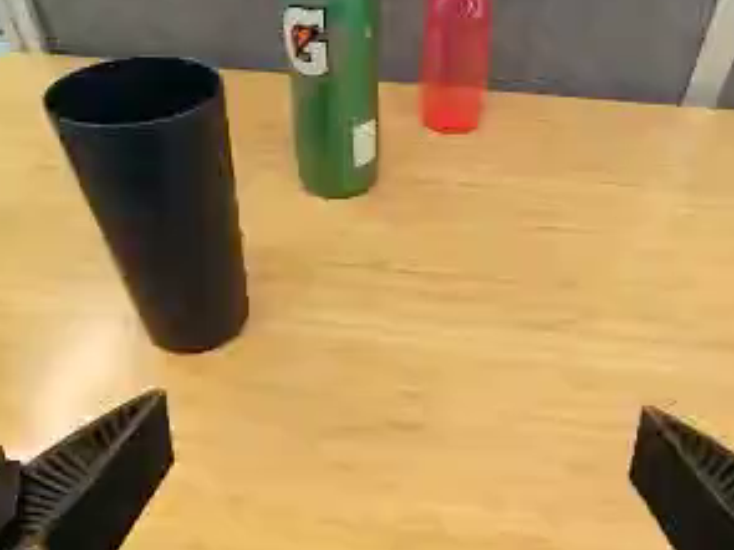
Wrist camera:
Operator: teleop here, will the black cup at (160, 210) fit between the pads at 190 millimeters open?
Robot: Yes.
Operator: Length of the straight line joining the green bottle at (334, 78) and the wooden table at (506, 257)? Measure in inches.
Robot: It comes to 7.8 inches.
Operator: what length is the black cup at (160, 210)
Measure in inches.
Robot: I make the black cup at (160, 210) about 7.1 inches.
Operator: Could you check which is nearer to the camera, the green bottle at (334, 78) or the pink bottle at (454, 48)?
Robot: The green bottle.
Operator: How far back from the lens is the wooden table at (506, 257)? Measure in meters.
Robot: 0.485 meters from the camera.
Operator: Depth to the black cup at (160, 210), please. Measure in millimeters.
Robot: Close to 317 millimeters.
